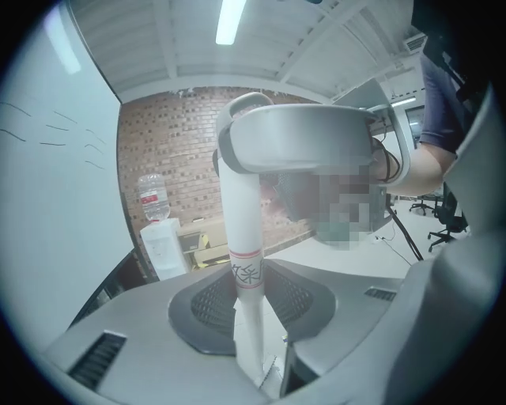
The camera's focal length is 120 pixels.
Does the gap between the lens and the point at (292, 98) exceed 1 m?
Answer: Yes
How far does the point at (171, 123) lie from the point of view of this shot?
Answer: 1.11 m
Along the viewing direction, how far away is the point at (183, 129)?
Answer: 1.16 m
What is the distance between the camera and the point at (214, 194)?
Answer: 1.33 m
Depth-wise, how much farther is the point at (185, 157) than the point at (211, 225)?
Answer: 0.18 m
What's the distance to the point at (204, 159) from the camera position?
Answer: 1.27 m
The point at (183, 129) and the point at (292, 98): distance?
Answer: 1.77 m
